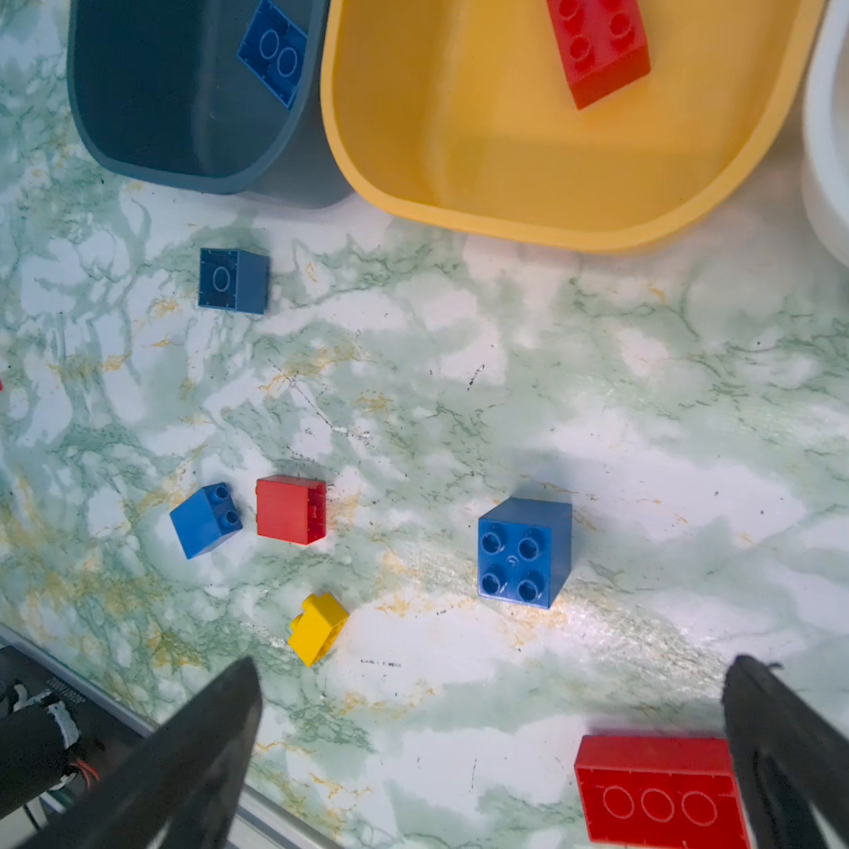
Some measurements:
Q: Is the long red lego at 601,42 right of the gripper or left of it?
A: right
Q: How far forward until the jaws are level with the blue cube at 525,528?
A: 0.091 metres
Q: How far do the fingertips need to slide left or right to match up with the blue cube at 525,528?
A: right: 0.017 metres
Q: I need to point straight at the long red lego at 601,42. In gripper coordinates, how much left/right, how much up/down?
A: right: 0.046 metres, up: 0.125 metres
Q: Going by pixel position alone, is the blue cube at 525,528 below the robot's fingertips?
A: no
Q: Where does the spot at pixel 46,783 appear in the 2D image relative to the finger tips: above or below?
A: below
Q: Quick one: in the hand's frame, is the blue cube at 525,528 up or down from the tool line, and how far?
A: down: 0.038 metres
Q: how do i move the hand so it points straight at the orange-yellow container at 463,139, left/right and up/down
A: left: 0.009 metres, up: 0.095 metres
